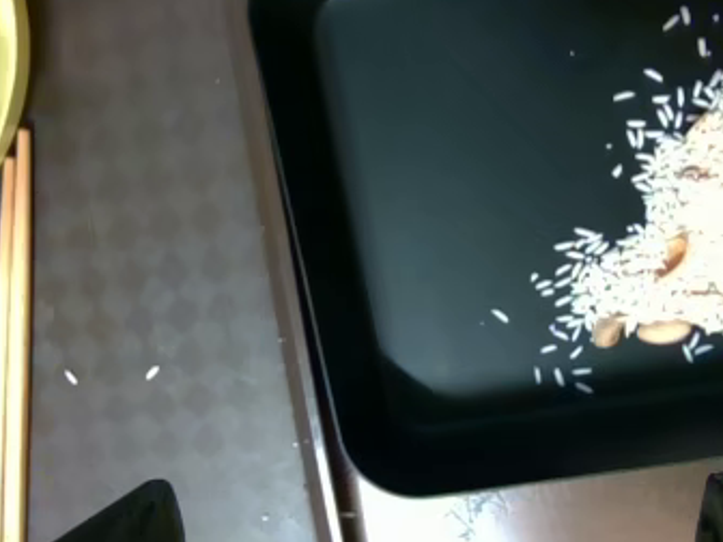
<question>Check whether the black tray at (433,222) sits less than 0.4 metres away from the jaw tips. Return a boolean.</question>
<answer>true</answer>
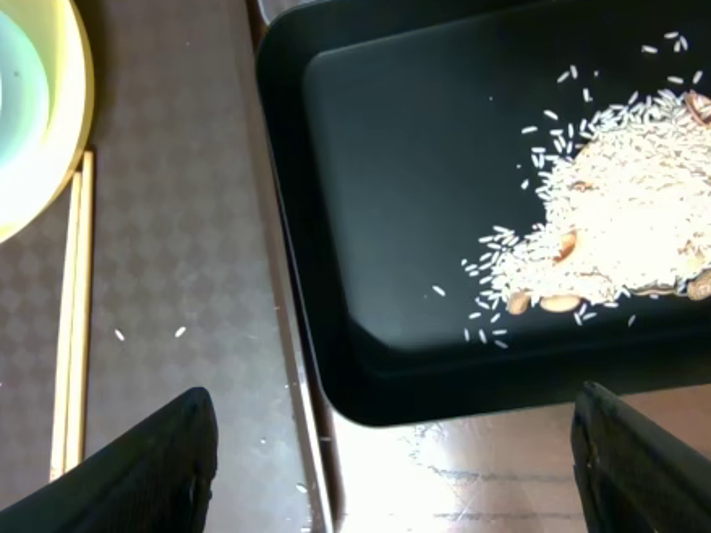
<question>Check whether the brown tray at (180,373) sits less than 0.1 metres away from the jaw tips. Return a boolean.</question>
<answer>false</answer>
